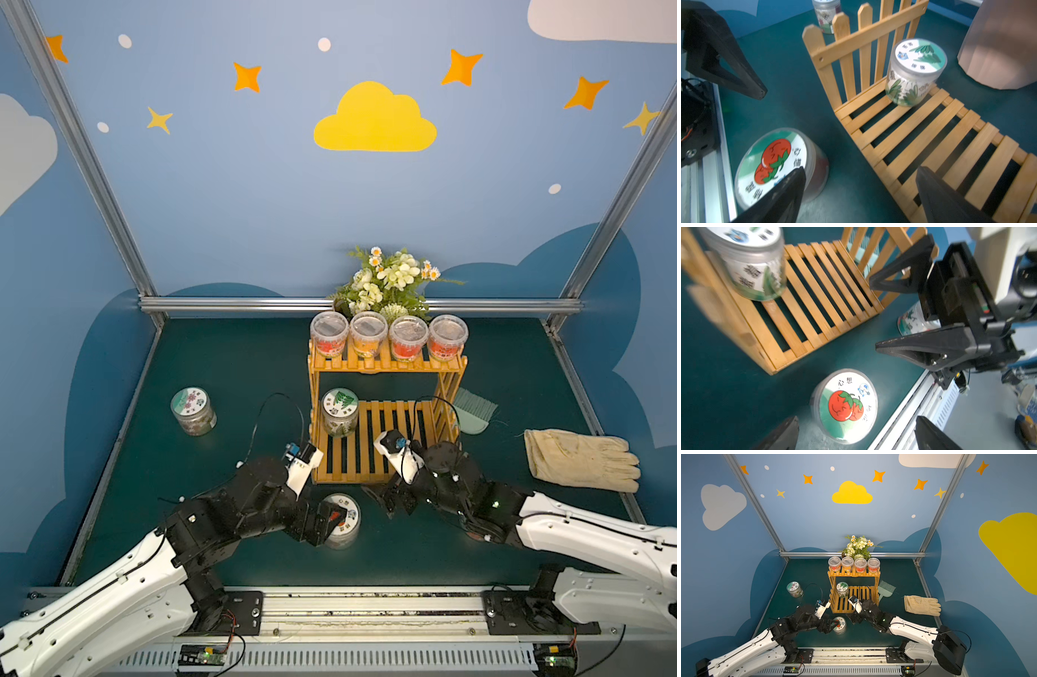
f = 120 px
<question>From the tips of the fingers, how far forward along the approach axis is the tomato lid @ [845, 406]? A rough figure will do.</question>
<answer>0.04 m from the fingertips.</answer>
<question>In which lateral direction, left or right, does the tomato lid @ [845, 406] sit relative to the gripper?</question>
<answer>Confirmed: left.</answer>
